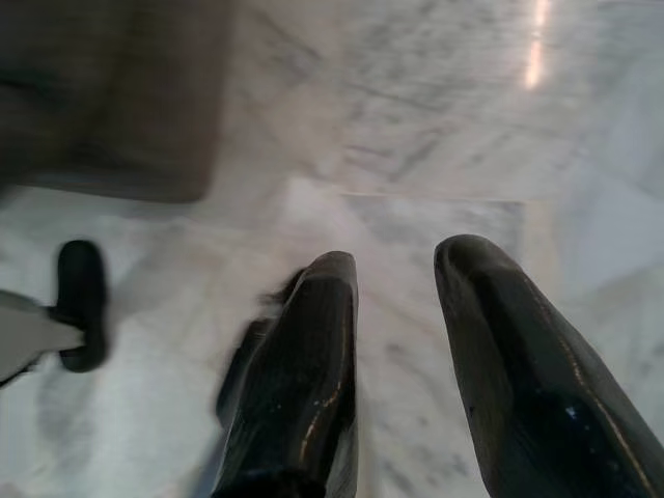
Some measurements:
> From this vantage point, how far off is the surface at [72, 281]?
62.1 centimeters
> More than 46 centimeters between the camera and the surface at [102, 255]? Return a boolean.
True
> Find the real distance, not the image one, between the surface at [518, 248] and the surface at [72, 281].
69.4 centimeters
